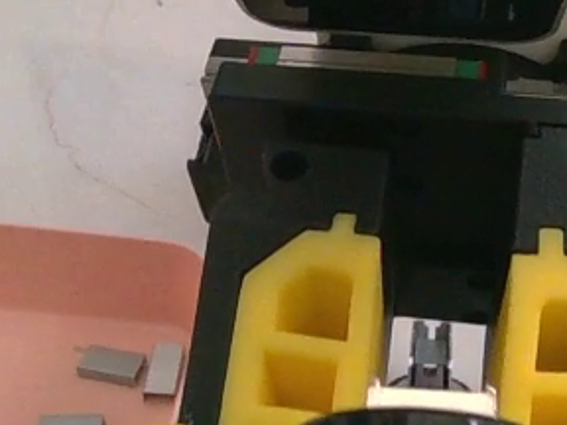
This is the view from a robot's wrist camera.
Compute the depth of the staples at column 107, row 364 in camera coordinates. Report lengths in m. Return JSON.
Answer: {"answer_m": 0.324}
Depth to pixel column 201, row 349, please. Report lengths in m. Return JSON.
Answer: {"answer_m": 0.115}
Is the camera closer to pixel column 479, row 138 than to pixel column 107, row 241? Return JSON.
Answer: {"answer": true}
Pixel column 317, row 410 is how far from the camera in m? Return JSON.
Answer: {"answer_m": 0.115}
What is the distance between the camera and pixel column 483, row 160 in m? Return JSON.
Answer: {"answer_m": 0.124}
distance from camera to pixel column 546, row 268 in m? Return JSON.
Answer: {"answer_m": 0.107}
